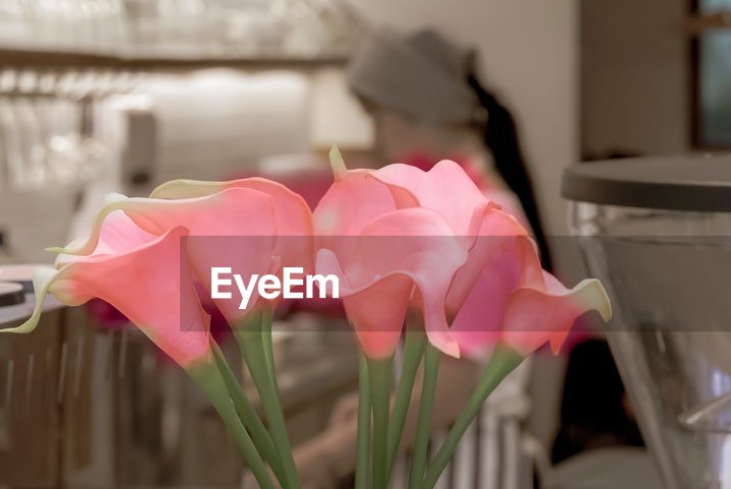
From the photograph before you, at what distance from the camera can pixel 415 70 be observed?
3090 millimetres

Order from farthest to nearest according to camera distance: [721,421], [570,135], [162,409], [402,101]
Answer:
[570,135] > [402,101] > [162,409] > [721,421]

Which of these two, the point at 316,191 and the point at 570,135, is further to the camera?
the point at 570,135

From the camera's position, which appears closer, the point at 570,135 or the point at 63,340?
the point at 63,340

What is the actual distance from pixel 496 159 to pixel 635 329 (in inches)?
104

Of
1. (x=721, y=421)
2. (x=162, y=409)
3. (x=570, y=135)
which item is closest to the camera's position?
(x=721, y=421)

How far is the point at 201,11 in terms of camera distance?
4425 millimetres

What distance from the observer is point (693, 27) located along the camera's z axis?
225 inches

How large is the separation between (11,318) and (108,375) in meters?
0.16

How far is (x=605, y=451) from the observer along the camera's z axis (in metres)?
4.38

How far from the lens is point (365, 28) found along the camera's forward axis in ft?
19.6

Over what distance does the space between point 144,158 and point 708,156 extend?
2.87 meters

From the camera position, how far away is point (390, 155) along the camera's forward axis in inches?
119

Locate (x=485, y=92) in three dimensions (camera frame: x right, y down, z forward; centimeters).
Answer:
(28, -36, 348)

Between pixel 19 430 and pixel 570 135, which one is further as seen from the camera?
pixel 570 135

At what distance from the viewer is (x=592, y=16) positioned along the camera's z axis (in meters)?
5.82

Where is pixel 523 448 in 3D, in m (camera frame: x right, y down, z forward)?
(0.33, 0.42, 3.05)

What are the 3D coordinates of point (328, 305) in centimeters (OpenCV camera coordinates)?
(-8, 14, 332)

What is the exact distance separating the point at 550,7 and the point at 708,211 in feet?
16.7

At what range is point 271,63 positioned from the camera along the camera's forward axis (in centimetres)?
529

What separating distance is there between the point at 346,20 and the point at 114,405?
4899 mm

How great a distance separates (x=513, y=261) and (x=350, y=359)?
2859 mm

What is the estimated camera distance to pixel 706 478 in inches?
35.1
